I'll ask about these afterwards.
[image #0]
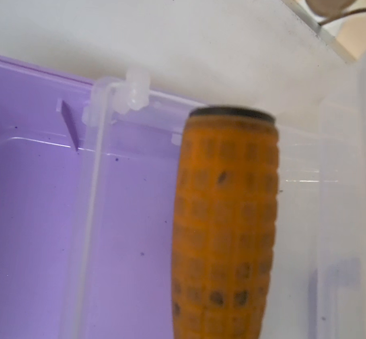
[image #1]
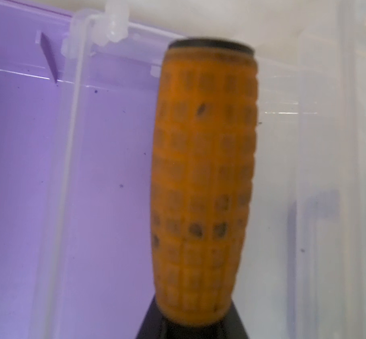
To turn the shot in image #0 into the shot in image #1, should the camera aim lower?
Yes
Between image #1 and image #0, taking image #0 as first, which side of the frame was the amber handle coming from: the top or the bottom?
The bottom
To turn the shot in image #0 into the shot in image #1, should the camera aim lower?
Yes
